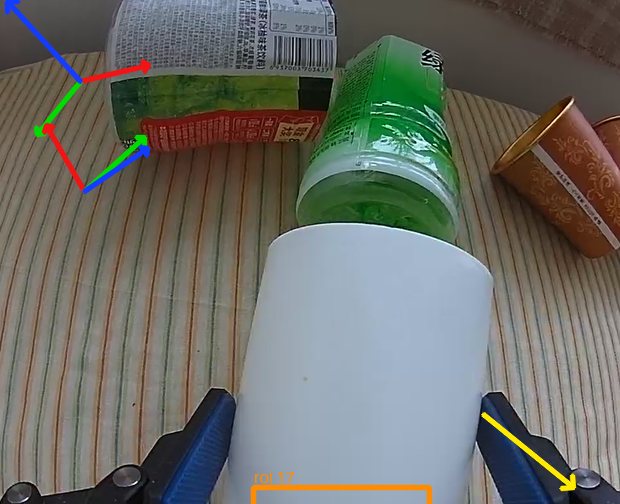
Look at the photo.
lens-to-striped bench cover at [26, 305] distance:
0.16 metres
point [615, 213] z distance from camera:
0.18 metres
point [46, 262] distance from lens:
0.18 metres
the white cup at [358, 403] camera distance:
0.08 metres
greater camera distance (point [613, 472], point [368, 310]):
point [613, 472]
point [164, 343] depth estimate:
0.16 metres
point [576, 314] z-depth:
0.20 metres
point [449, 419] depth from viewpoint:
0.09 metres
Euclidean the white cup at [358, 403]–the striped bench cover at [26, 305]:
0.17 metres
